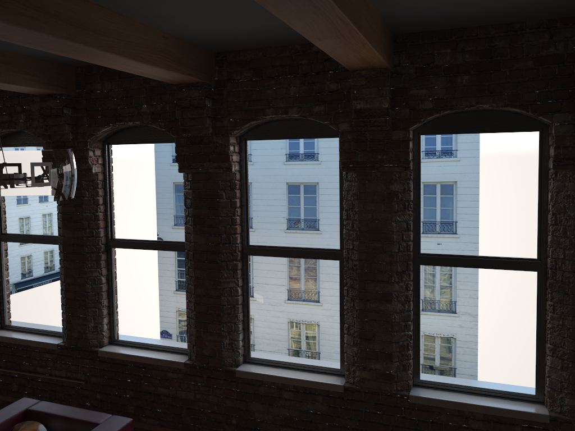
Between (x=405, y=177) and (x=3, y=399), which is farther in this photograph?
(x=3, y=399)

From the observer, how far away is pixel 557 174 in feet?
11.2

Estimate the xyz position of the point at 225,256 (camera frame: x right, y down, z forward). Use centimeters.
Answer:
(-54, 55, 429)

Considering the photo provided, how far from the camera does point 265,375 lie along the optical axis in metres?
4.20

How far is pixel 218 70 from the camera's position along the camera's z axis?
4132 mm

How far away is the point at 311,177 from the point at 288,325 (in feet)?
4.25

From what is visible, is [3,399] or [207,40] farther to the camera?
[3,399]

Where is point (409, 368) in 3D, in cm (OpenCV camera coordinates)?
(94, 137, 385)

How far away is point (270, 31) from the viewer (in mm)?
3485

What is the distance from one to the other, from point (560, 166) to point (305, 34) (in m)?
2.02

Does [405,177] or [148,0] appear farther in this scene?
[405,177]

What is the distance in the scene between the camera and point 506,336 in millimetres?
3689

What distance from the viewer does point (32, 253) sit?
525 cm

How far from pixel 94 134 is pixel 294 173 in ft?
6.35

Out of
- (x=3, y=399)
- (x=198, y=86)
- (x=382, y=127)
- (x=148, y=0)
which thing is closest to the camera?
(x=148, y=0)

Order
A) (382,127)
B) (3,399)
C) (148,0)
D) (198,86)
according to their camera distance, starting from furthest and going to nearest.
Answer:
(3,399)
(198,86)
(382,127)
(148,0)

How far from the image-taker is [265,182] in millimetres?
4307

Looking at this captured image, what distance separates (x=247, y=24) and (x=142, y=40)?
0.69 m

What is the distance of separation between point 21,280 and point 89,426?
2.33 metres

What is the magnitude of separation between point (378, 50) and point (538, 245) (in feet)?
6.10

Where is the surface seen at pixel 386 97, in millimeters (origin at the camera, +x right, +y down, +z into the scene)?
(697, -666, 3499)

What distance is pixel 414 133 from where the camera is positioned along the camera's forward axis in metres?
3.81

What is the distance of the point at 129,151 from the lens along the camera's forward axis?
4.77m
